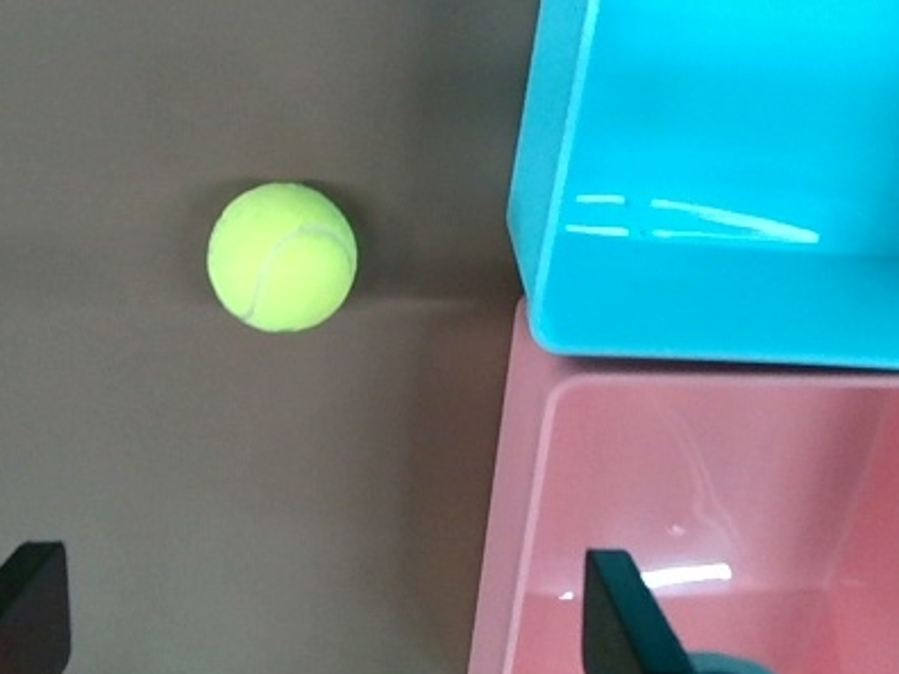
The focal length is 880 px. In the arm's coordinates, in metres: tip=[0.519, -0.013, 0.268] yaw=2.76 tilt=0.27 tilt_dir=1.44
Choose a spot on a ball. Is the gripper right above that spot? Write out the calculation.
Ball: at (282, 243)
Going straight down, the gripper lands at: (322, 165)
Offset right in the image ≈ -0.017 m
Offset up in the image ≈ -0.019 m
Image right, in the arm's axes = (cos(yaw), sin(yaw)) = (cos(2.76), sin(2.76)) = (-0.928, 0.372)
Image up, in the arm's axes = (-sin(yaw), cos(yaw)) = (-0.372, -0.928)
Move = offset right · image right + offset up · image up = -0.017 · (-0.928, 0.372) + (-0.019) · (-0.372, -0.928) = (0.023, 0.011) m
Goal = tip + move = (0.519, -0.013) + (0.023, 0.011) = (0.542, -0.002) m
Distance to move = √(0.023² + 0.011²) = 0.025 m
Lined up (within 0.02 m)? 0.025 ≥ 0.02, so no
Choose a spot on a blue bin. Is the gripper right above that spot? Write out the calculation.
Blue bin: at (818, 141)
Going straight down, the gripper lands at: (322, 165)
Offset right in the image ≈ 0.242 m
Offset up in the image ≈ 0.004 m
Image right, in the arm's axes = (cos(yaw), sin(yaw)) = (cos(2.76), sin(2.76)) = (-0.928, 0.372)
Image up, in the arm's axes = (-sin(yaw), cos(yaw)) = (-0.372, -0.928)
Move = offset right · image right + offset up · image up = 0.242 · (-0.928, 0.372) + 0.004 · (-0.372, -0.928) = (-0.226, 0.086) m
Goal = tip + move = (0.519, -0.013) + (-0.226, 0.086) = (0.293, 0.073) m
Distance to move = √((-0.226)² + 0.086²) = 0.242 m
Lined up (within 0.02 m)? 0.242 ≥ 0.02, so no
